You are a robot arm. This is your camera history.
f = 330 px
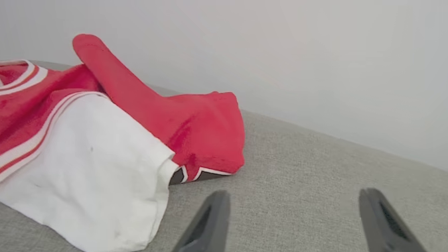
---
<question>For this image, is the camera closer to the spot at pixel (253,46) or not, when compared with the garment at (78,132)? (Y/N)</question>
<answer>N</answer>
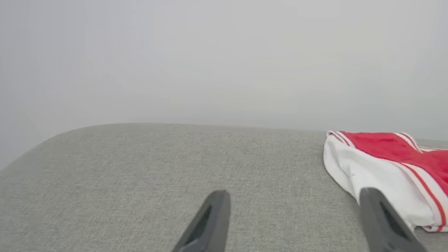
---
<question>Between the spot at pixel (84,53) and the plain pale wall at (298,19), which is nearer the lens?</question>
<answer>plain pale wall at (298,19)</answer>
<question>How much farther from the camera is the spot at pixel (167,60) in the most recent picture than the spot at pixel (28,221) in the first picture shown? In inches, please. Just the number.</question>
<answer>13</answer>
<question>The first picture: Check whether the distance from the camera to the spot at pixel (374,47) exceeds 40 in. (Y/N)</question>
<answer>N</answer>
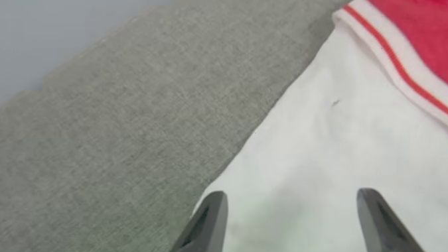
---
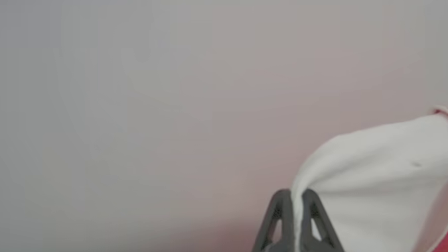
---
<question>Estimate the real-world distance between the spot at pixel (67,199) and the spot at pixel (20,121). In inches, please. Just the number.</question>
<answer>4</answer>
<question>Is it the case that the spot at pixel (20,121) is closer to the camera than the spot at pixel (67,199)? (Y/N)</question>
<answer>Y</answer>
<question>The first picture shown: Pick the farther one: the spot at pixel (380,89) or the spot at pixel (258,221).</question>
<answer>spot at pixel (380,89)</answer>
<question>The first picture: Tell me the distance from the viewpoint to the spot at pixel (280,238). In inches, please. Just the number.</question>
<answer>10</answer>
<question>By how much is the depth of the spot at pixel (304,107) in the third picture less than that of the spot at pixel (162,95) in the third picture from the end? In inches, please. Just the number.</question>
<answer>18</answer>
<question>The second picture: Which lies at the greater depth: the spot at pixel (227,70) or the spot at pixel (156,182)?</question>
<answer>spot at pixel (227,70)</answer>
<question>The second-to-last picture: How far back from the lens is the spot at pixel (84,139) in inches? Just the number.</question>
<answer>6</answer>
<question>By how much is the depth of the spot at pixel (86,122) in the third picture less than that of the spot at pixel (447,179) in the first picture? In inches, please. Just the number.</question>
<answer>9</answer>
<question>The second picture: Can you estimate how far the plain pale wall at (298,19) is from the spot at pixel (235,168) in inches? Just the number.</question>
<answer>11</answer>
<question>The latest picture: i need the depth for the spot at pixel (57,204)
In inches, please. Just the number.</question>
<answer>14</answer>
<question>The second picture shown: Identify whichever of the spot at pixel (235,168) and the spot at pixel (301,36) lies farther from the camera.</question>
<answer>spot at pixel (301,36)</answer>
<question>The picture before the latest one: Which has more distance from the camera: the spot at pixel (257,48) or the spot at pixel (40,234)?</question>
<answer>spot at pixel (257,48)</answer>
